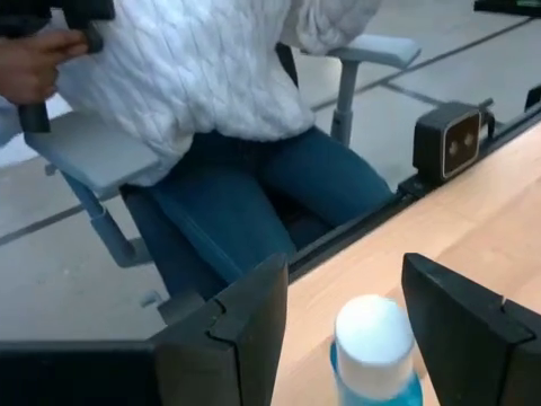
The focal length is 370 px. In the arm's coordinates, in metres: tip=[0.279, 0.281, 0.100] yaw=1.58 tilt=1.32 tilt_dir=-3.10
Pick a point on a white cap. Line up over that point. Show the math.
White cap: pixel (374, 343)
Going straight down, the gripper lands: below the image
Error right in the image ≈ 0.006 m
Error up in the image ≈ -0.019 m, after correcting for the viewing angle (in raw pixels, the point is above the landing spot)
Image right, in the arm's axes = (cos(yaw), sin(yaw)) = (cos(1.58), sin(1.58)) = (-0.009, 1.000)
Image up, in the arm's axes = (-sin(yaw), cos(yaw)) = (-1.000, -0.009)
Move = error right × image right + error up × image up = 0.006 × (-0.009, 1.000) + (-0.019) × (-1.000, -0.009) = (0.019, 0.006) m
New position = tip + move = (0.279, 0.281) + (0.019, 0.006) = (0.298, 0.287) m
Length of the move = √(0.019² + 0.006²) = 0.01992 m
Lined up already (within 0.02 m)? 0.01992 < 0.02, so yes
